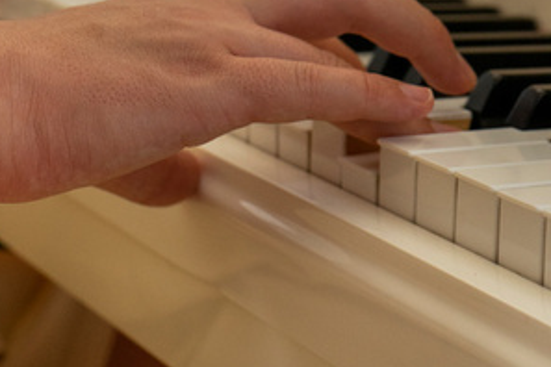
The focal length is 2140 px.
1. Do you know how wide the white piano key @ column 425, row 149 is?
2.5 cm.
